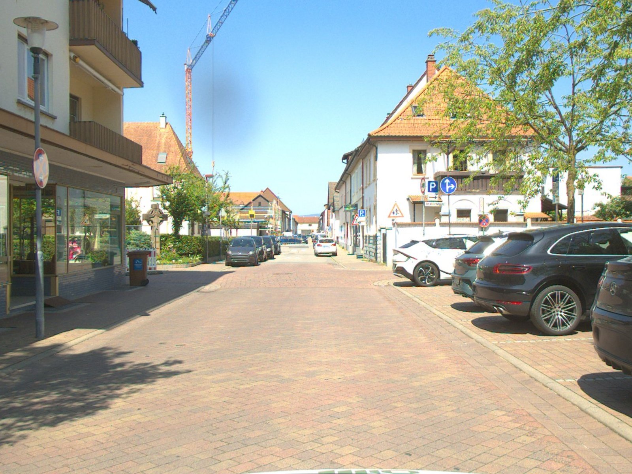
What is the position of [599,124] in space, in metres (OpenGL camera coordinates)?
(7.68, 2.92, -17.09)

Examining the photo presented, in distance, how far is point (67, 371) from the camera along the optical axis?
7710mm

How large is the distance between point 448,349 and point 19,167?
9.53 meters

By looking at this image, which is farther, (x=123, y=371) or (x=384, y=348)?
(x=384, y=348)

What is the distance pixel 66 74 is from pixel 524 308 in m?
12.2

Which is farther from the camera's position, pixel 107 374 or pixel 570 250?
pixel 570 250

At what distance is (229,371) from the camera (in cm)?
727

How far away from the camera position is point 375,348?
28.3ft

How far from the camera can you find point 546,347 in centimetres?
849

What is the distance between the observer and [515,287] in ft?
31.3

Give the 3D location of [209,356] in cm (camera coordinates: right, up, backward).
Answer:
(-138, -148, -829)

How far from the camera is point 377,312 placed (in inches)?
517

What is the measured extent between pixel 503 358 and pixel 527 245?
2.44 meters

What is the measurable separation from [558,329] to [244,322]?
17.5 feet

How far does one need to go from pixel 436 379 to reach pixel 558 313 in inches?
144

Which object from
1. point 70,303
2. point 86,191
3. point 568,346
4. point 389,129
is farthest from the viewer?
point 389,129

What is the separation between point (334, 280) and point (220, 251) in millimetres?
21000

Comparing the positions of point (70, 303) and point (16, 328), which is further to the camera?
point (70, 303)

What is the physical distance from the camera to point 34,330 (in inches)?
424

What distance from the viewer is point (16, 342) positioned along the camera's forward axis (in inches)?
377

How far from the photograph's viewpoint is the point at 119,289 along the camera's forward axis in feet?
61.1

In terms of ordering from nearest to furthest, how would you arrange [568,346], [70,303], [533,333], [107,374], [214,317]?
[107,374] → [568,346] → [533,333] → [214,317] → [70,303]

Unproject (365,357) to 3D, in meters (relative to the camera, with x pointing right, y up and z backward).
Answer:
(0.63, -1.46, -8.05)
